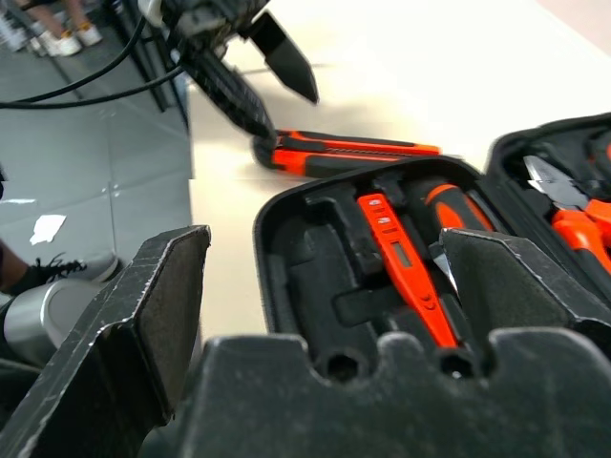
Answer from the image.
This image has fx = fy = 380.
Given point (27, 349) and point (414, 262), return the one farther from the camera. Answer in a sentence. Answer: It would be point (27, 349).
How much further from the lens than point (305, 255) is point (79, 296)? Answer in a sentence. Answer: It's 14.0 centimetres deeper.
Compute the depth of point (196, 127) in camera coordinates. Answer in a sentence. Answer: It's about 31.0 centimetres away.
